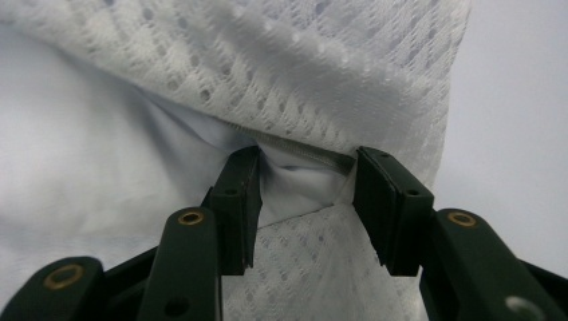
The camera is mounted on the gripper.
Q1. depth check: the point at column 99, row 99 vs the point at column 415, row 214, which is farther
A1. the point at column 99, row 99

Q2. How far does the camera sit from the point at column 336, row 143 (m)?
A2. 0.099 m

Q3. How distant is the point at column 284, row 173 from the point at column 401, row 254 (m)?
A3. 0.044 m

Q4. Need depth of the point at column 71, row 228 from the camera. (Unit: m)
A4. 0.092 m

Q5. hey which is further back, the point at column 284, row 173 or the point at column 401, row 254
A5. the point at column 284, row 173

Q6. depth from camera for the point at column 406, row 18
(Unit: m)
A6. 0.089 m

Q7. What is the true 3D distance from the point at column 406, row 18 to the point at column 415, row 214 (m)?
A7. 0.060 m

